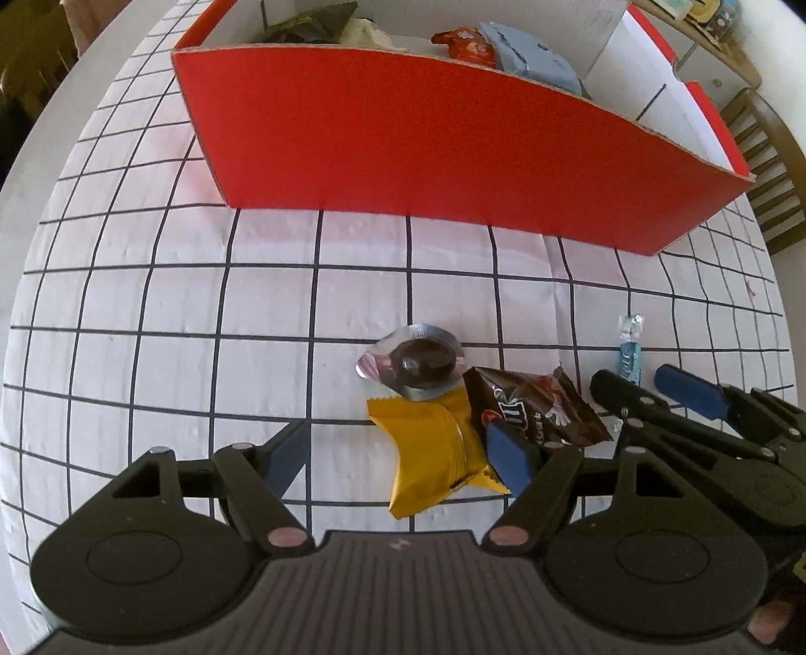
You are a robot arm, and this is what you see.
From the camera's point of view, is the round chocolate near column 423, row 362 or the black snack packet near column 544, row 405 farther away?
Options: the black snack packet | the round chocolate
the round chocolate
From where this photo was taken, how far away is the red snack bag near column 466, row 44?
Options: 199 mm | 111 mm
199 mm
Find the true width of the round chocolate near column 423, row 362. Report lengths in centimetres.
2.9 cm.
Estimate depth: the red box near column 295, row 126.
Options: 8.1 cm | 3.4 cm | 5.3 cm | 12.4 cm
12.4 cm
